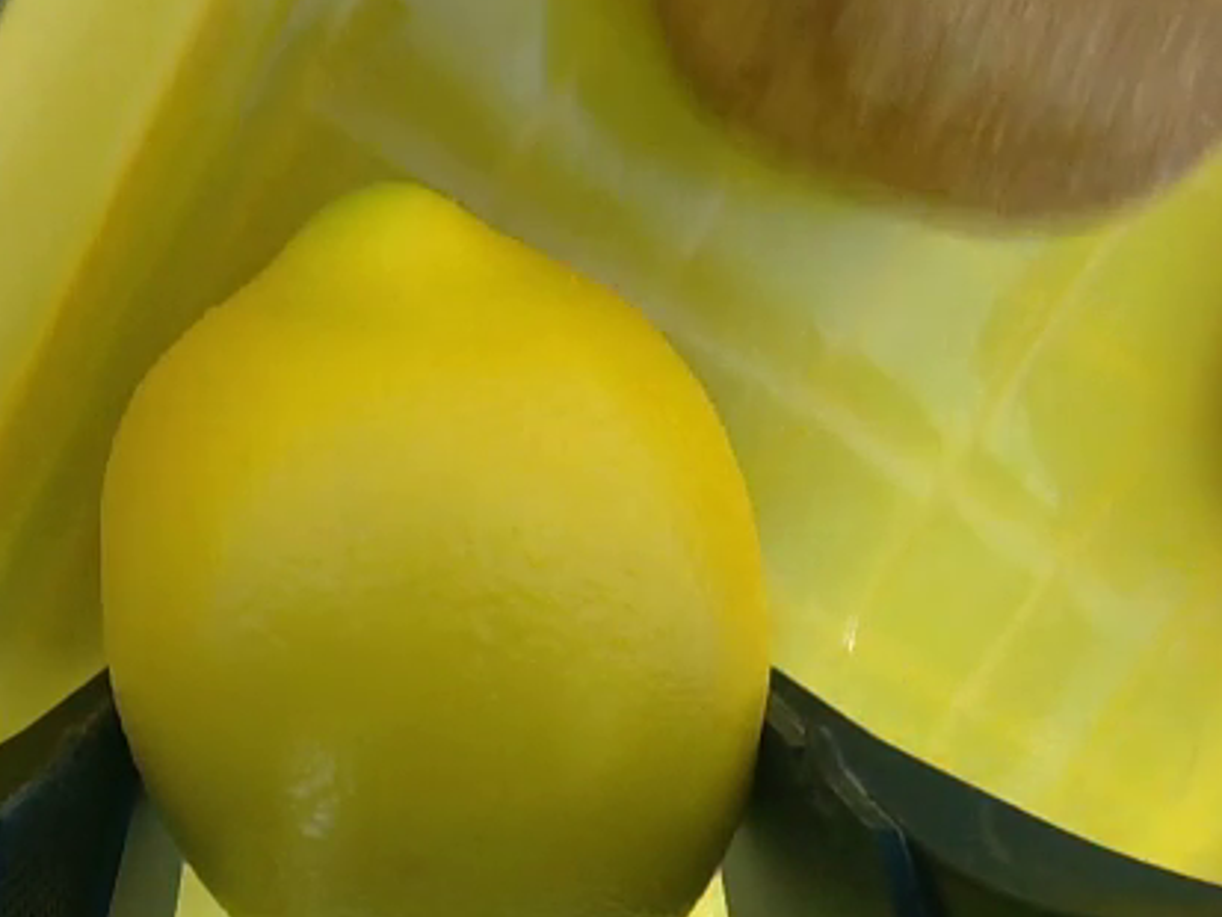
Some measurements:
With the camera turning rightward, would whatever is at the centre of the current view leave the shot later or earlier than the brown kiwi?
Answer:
earlier
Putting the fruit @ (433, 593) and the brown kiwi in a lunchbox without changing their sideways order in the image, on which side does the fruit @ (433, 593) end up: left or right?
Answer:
left
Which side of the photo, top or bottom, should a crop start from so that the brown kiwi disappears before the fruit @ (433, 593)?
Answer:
top
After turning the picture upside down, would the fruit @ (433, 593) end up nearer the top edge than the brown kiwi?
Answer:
yes
